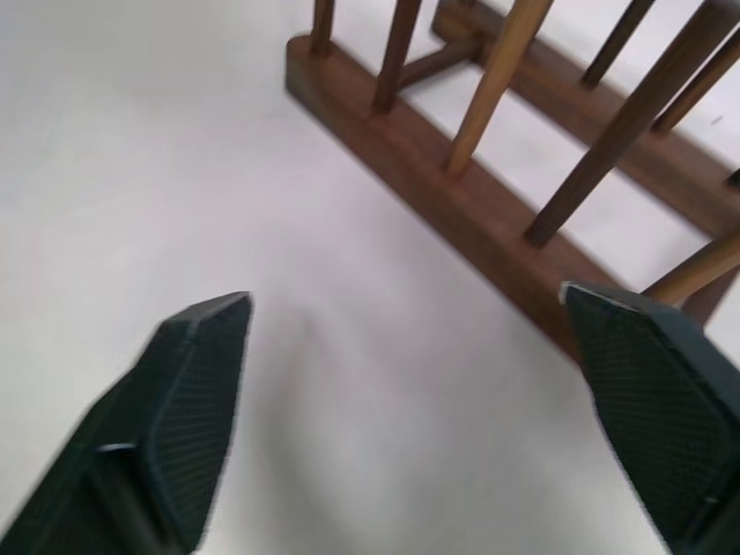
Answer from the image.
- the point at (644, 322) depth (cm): 7
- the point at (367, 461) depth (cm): 13
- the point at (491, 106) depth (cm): 14
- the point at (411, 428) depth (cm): 14
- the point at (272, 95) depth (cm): 21
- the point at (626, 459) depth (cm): 8
